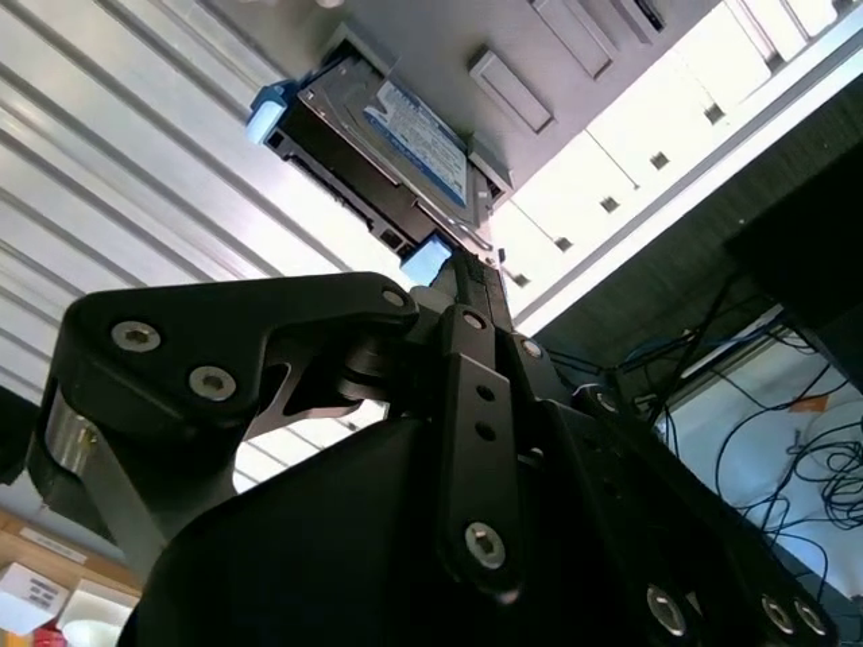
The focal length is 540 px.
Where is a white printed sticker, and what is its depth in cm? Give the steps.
Pixel: (406, 121)
Opposite edges: (377, 93), (466, 182)
Size in the image = √((466 − 377)² + (182 − 93)²) = 126 px
Real size ≈ 5.8 cm
Distance from the camera = focal length × real size / size in the image = 540 × 5.8 / 126 = 24.9 cm
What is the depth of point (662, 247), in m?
1.23
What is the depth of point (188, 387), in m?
0.07
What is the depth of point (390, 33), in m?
0.30
